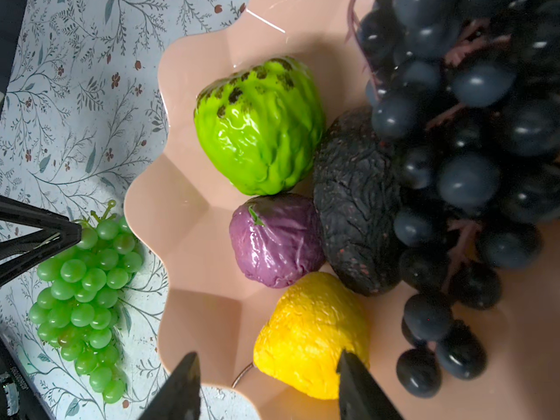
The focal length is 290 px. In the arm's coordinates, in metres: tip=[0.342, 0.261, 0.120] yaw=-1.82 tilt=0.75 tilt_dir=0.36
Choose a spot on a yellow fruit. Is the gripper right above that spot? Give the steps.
Yellow fruit: at (307, 332)
Where the gripper would land: (317, 338)
Offset right in the picture ≈ -0.005 m
Offset up in the picture ≈ 0.002 m
Picture right, in the arm's axes = (cos(yaw), sin(yaw)) = (cos(-1.82), sin(-1.82)) = (-0.247, -0.969)
Picture up, in the arm's axes = (-sin(yaw), cos(yaw)) = (0.969, -0.247)
Move = offset right × picture right + offset up × picture up = -0.005 × (-0.247, -0.969) + 0.002 × (0.969, -0.247) = (0.003, 0.004) m
Target = tip + move = (0.342, 0.261) + (0.003, 0.004) = (0.345, 0.265) m
Length of the move = √(0.003² + 0.004²) = 0.005 m
Lined up (within 0.02 m)? 0.005 < 0.02, so yes
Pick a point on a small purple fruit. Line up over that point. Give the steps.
Small purple fruit: at (275, 241)
Where the gripper would land: (317, 338)
Offset right in the picture ≈ -0.027 m
Offset up in the picture ≈ 0.040 m
Picture right, in the arm's axes = (cos(yaw), sin(yaw)) = (cos(-1.82), sin(-1.82)) = (-0.247, -0.969)
Picture up, in the arm's axes = (-sin(yaw), cos(yaw)) = (0.969, -0.247)
Move = offset right × picture right + offset up × picture up = -0.027 × (-0.247, -0.969) + 0.040 × (0.969, -0.247) = (0.045, 0.016) m
Target = tip + move = (0.342, 0.261) + (0.045, 0.016) = (0.387, 0.277) m
Length of the move = √(0.045² + 0.016²) = 0.048 m
Already lined up (within 0.02 m)? 0.048 ≥ 0.02, so no
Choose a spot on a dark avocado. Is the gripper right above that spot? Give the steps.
Dark avocado: at (352, 200)
Where the gripper would land: (317, 338)
Offset right in the picture ≈ 0.014 m
Offset up in the picture ≈ 0.057 m
Picture right, in the arm's axes = (cos(yaw), sin(yaw)) = (cos(-1.82), sin(-1.82)) = (-0.247, -0.969)
Picture up, in the arm's axes = (-sin(yaw), cos(yaw)) = (0.969, -0.247)
Move = offset right × picture right + offset up × picture up = 0.014 × (-0.247, -0.969) + 0.057 × (0.969, -0.247) = (0.052, -0.028) m
Target = tip + move = (0.342, 0.261) + (0.052, -0.028) = (0.394, 0.233) m
Length of the move = √(0.052² + (-0.028)²) = 0.059 m
Lined up (within 0.02 m)? 0.059 ≥ 0.02, so no
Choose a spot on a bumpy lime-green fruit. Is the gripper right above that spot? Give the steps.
Bumpy lime-green fruit: at (260, 128)
Where the gripper would land: (317, 338)
Offset right in the picture ≈ -0.024 m
Offset up in the picture ≈ 0.090 m
Picture right, in the arm's axes = (cos(yaw), sin(yaw)) = (cos(-1.82), sin(-1.82)) = (-0.247, -0.969)
Picture up, in the arm's axes = (-sin(yaw), cos(yaw)) = (0.969, -0.247)
Move = offset right × picture right + offset up × picture up = -0.024 × (-0.247, -0.969) + 0.090 × (0.969, -0.247) = (0.093, 0.001) m
Target = tip + move = (0.342, 0.261) + (0.093, 0.001) = (0.435, 0.262) m
Length of the move = √(0.093² + 0.001²) = 0.093 m
Lined up (within 0.02 m)? 0.093 ≥ 0.02, so no
